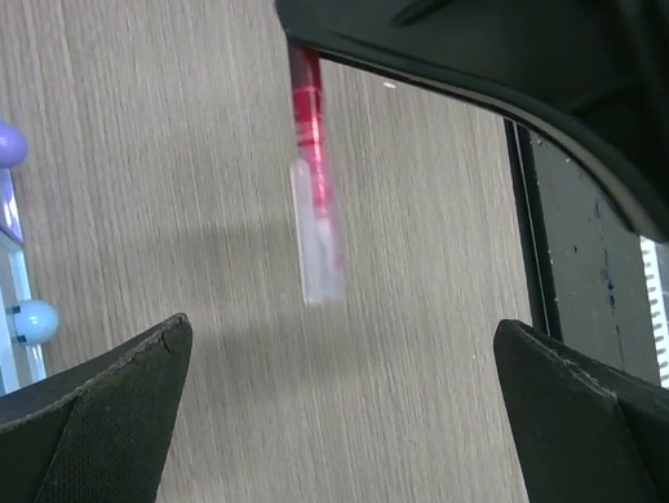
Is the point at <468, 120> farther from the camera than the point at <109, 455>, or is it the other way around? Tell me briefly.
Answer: The point at <468, 120>, I'd say.
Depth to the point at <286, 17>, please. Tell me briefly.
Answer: Estimated at 5.7 inches.
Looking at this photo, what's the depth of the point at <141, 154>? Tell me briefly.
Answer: It's roughly 10.8 inches from the lens.
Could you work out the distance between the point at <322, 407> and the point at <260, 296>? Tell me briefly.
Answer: About 3.0 inches apart.
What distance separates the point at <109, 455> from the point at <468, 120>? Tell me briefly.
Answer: Just about 13.0 inches.
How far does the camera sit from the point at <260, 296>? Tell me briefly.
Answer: It's 11.5 inches away.
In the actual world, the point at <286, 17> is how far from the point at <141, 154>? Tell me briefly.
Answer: Best guess: 6.2 inches.
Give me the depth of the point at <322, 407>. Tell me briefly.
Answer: Close to 11.8 inches.
